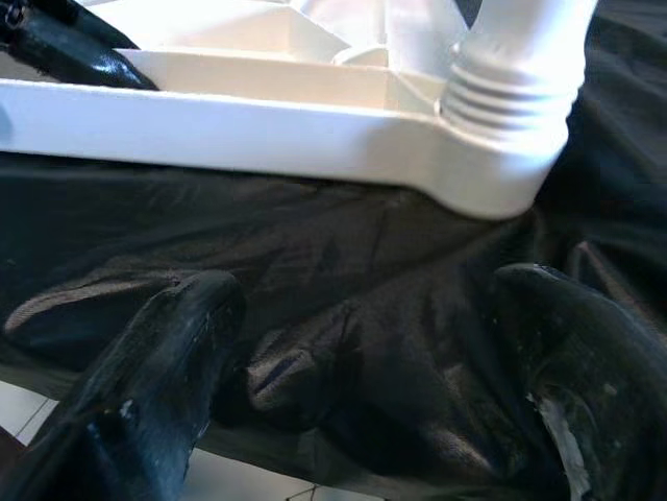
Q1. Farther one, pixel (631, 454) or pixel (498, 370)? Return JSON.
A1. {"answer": "pixel (498, 370)"}

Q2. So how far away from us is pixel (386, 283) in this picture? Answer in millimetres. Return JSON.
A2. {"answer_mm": 131}

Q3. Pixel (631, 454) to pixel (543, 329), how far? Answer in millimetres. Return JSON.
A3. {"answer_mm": 26}

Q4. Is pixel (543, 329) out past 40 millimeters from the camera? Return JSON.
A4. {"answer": true}

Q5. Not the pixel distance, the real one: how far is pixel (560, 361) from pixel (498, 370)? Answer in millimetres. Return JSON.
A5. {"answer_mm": 29}

